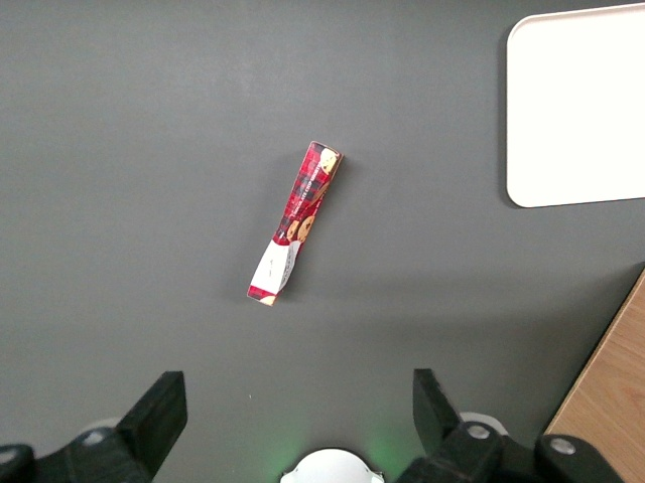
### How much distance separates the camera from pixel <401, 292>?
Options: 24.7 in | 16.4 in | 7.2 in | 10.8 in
24.7 in

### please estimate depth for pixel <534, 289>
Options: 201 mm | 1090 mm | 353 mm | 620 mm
620 mm

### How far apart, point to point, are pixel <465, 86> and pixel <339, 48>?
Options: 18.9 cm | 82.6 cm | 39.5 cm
18.9 cm

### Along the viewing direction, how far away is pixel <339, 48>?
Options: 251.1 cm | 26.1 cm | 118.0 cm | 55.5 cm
55.5 cm

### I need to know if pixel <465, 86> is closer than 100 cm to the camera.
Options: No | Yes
Yes

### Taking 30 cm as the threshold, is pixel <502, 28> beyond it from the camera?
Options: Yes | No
Yes

